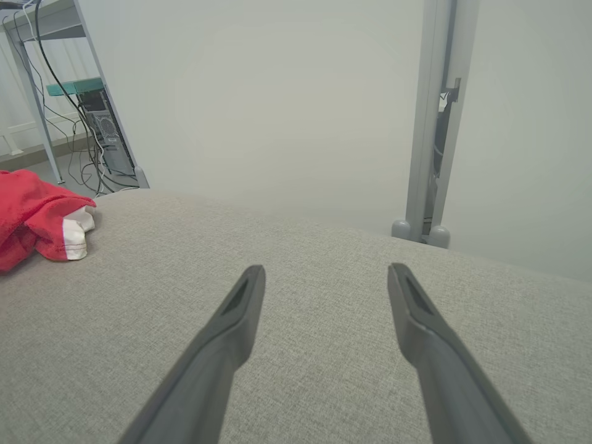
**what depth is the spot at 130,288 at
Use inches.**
Approx. 11.4 inches

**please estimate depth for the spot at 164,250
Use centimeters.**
Approx. 34.9 centimeters

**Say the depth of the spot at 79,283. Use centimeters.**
Approx. 30.5 centimeters

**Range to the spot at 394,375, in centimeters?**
Approx. 17.9 centimeters

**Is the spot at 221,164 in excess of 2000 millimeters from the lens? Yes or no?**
No

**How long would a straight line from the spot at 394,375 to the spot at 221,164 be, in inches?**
Approx. 30.1 inches

